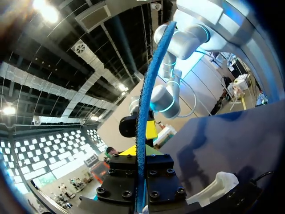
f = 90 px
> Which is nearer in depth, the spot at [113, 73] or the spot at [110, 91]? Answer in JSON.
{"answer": "spot at [113, 73]"}
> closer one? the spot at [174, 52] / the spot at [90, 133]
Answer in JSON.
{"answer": "spot at [174, 52]"}
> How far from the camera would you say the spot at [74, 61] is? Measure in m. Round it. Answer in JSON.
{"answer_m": 3.5}
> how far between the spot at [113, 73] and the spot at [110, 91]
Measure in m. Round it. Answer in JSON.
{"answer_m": 1.6}
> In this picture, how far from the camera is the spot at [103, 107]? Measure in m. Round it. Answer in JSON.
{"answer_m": 7.1}
